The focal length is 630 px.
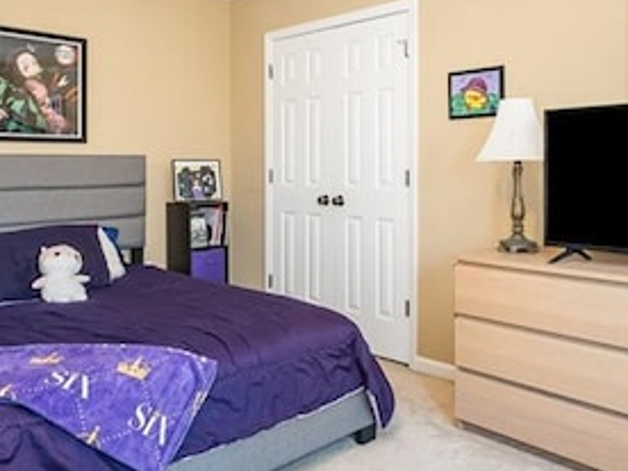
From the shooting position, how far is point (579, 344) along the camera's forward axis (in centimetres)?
246

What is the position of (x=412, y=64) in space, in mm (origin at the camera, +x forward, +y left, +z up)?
(3623, -591, 1016)

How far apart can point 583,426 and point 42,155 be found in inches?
129

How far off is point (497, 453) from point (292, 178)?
7.80 feet

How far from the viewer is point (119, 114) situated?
4294 mm

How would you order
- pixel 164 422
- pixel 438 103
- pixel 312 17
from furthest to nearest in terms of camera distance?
1. pixel 312 17
2. pixel 438 103
3. pixel 164 422

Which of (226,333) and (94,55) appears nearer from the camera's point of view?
(226,333)

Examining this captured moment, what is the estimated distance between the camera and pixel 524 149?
278 centimetres

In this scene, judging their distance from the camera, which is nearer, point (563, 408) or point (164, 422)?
point (164, 422)

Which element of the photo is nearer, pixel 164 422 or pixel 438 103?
pixel 164 422

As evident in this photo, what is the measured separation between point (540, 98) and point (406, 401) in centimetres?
169

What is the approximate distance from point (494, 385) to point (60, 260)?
2.12 metres

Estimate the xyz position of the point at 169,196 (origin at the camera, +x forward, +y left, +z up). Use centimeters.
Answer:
(462, 102, 30)

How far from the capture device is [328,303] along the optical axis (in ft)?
14.2

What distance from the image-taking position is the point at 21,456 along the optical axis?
1826mm

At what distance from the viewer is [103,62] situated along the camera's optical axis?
4.18 metres

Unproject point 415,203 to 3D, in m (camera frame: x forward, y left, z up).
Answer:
(3.70, -0.61, 0.20)

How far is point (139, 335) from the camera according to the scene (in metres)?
2.47

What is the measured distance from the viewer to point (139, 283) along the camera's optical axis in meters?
3.48

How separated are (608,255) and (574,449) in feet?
2.79

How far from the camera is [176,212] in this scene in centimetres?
446

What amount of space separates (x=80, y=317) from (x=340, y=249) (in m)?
1.83

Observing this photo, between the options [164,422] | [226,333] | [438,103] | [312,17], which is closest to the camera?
[164,422]
